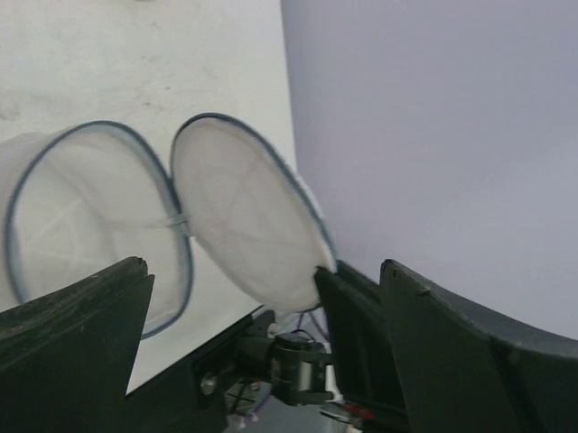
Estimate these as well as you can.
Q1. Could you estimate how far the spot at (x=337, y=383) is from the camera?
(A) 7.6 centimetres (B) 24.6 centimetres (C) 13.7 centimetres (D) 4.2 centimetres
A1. (B)

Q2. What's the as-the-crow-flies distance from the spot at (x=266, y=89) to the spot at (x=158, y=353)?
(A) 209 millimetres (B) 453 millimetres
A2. (B)

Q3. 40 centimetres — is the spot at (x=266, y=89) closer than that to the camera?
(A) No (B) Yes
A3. (A)

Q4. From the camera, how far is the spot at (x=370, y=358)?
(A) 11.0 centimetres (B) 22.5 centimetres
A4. (B)

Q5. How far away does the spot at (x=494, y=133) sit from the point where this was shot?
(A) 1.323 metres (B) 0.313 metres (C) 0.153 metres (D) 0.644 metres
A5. (D)

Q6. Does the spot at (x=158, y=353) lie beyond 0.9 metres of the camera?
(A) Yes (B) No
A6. (B)

